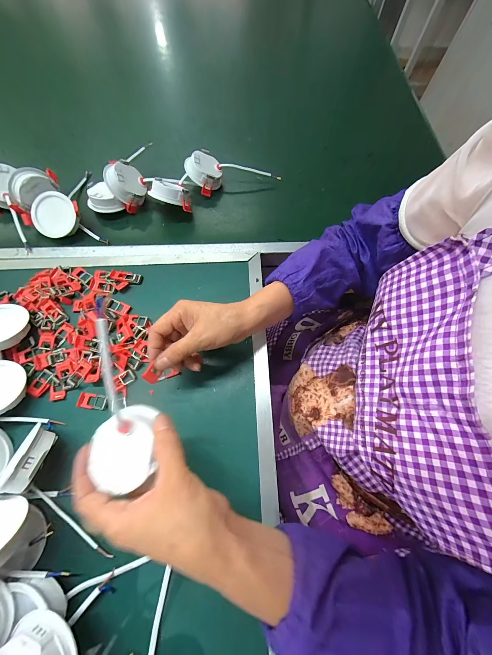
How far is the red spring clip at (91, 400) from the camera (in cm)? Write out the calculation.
Edge pixels: (77, 399), (107, 405)
Actual span ≈ 3.9 cm
Span in pixels = √((107 − 77)² + (405 − 399)²) = 31 px
Focal length ≈ 250 px
Distance from the camera = focal length × actual span / span in pixels = 250 × 3.9 / 31 = 31.5 cm
